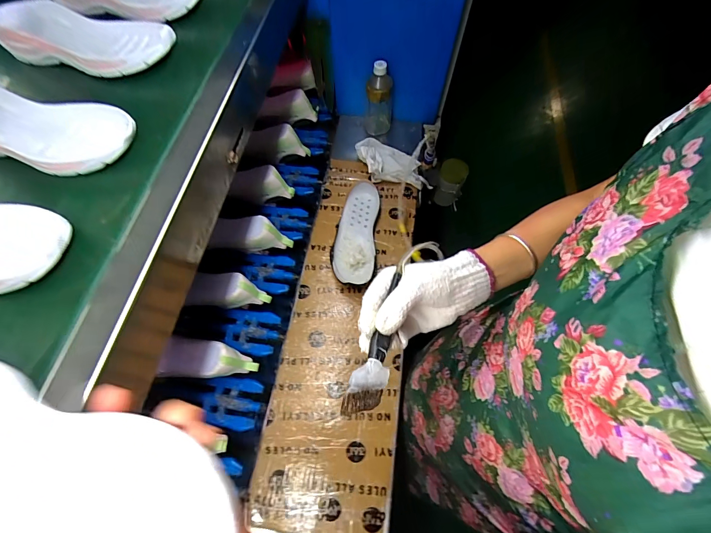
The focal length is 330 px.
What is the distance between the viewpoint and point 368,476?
0.558 metres

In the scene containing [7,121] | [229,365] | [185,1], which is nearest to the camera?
[7,121]

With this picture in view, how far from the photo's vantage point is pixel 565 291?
250 mm

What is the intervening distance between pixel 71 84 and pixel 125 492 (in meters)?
0.506

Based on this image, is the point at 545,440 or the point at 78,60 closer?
the point at 545,440

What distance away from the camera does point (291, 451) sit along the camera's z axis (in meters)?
0.575

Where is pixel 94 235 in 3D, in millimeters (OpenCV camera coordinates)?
(-255, -30, 325)

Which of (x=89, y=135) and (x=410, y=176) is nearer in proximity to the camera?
(x=89, y=135)

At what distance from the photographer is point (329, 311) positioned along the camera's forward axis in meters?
0.687

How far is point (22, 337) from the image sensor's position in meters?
0.281

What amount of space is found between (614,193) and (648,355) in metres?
0.127

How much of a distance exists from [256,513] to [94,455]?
0.455 m

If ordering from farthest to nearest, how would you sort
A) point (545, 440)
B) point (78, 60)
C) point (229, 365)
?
point (229, 365) > point (78, 60) > point (545, 440)

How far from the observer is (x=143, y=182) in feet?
1.299

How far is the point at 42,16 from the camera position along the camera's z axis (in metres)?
0.424

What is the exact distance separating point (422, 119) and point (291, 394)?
79.5 cm

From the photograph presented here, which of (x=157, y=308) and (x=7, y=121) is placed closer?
(x=7, y=121)

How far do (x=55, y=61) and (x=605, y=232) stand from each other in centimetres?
64.4

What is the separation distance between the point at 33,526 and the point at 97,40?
529 millimetres

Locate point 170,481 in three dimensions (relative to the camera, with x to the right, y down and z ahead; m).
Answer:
(-0.103, 0.119, 0.185)

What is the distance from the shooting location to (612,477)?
7.31 inches

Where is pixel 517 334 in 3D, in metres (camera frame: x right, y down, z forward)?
(0.149, 0.063, 0.306)

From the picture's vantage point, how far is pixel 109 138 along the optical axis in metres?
0.360
